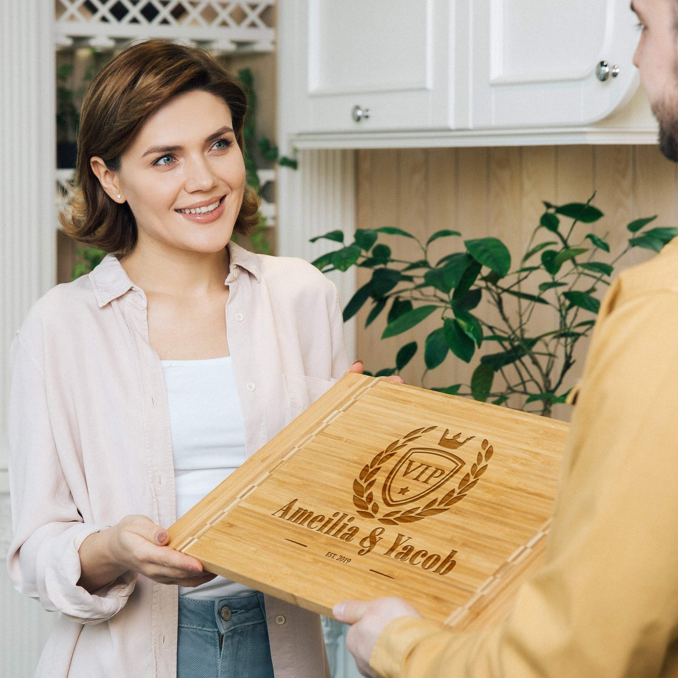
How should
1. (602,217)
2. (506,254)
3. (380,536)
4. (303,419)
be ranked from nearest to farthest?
(380,536)
(303,419)
(506,254)
(602,217)

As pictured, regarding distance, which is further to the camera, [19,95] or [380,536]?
[19,95]

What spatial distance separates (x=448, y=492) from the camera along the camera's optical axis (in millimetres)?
950

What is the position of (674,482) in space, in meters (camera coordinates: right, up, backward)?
(0.21, -0.09, -0.53)

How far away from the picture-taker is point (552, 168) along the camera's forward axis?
2.07 meters

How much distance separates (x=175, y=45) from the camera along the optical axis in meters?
1.33

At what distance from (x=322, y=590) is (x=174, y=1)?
78.3 inches

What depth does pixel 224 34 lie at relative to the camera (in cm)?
246

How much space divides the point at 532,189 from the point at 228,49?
3.24 ft

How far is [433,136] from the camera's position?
1873mm

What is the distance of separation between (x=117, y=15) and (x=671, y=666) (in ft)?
8.03

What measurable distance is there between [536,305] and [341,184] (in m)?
0.73

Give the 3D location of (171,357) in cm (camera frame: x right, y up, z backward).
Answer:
(-26, -3, -131)

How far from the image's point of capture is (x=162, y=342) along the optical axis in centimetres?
133

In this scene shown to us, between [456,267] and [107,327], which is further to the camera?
[456,267]

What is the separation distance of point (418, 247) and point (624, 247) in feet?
2.23

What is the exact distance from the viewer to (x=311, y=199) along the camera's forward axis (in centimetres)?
248

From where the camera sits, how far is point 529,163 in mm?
2121

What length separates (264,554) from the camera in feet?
3.03

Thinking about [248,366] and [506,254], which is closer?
[248,366]

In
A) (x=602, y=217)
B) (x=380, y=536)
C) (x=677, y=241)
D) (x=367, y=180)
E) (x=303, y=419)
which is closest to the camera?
(x=677, y=241)

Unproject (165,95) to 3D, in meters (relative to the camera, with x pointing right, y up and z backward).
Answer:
(-0.26, 0.36, -1.26)

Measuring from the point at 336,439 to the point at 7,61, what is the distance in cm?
151
